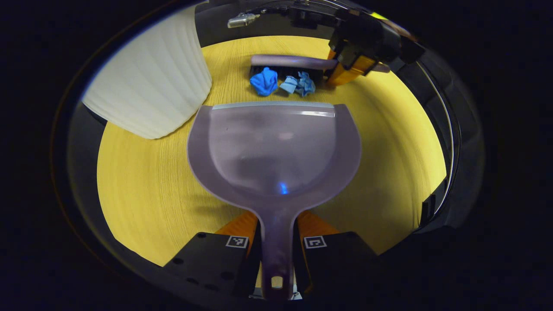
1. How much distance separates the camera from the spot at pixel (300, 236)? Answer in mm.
79 mm.
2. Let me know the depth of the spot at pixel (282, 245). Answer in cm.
8.8 cm.
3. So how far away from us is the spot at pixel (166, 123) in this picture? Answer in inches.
5.9 in.
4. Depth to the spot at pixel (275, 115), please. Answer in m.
0.166 m.
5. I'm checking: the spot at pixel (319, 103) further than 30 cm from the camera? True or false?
False.
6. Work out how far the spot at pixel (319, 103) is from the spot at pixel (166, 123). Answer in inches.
8.6 in.
